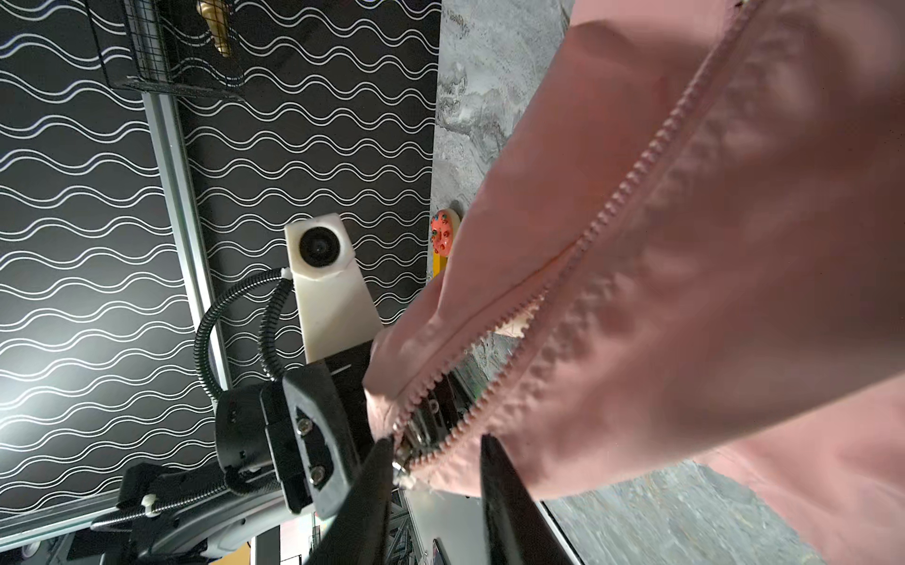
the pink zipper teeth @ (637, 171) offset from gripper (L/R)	Right: 59 millimeters
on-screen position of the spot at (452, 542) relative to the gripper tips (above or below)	Below
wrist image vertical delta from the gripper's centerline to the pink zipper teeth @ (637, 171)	Up: 72 millimeters
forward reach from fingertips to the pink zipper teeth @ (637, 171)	32 millimeters
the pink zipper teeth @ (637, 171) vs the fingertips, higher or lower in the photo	Higher
